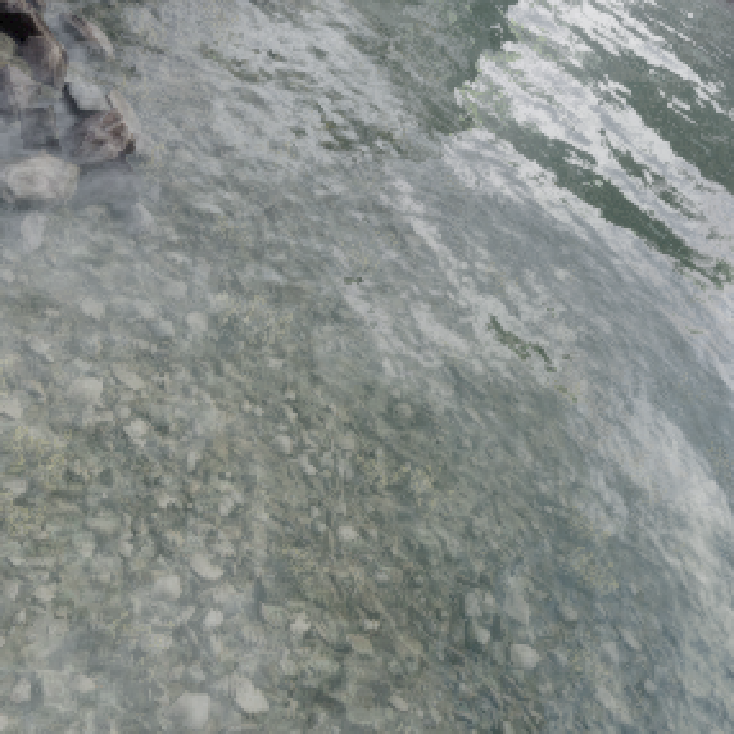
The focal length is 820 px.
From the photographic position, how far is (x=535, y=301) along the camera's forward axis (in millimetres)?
10317

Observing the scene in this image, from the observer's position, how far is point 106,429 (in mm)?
5598

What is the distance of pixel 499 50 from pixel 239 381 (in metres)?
12.6

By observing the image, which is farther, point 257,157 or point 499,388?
point 257,157

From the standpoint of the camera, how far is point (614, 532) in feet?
25.7

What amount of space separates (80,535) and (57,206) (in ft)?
10.8

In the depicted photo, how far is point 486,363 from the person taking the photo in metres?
8.75

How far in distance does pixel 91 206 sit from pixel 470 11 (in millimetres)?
13252

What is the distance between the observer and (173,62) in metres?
9.77

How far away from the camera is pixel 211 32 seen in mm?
10975

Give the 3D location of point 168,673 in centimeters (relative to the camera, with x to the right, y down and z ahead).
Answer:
(-119, 182, 467)

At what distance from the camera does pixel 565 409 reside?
8.93 m

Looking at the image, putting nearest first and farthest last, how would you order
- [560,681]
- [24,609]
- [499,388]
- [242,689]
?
[24,609] → [242,689] → [560,681] → [499,388]

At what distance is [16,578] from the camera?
4.56m

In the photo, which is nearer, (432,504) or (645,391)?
(432,504)

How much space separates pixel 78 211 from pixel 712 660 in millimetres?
6690

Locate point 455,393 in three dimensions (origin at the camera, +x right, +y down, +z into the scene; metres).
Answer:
(0.82, 0.28, 8.14)

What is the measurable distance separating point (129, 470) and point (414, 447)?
268cm

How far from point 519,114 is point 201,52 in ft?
21.7

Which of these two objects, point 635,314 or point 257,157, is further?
point 635,314

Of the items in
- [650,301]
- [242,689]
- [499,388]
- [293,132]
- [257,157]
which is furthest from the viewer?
[650,301]

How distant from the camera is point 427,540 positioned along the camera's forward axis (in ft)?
21.5

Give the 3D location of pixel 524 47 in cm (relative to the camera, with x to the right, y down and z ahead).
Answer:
(323, -673, 1822)
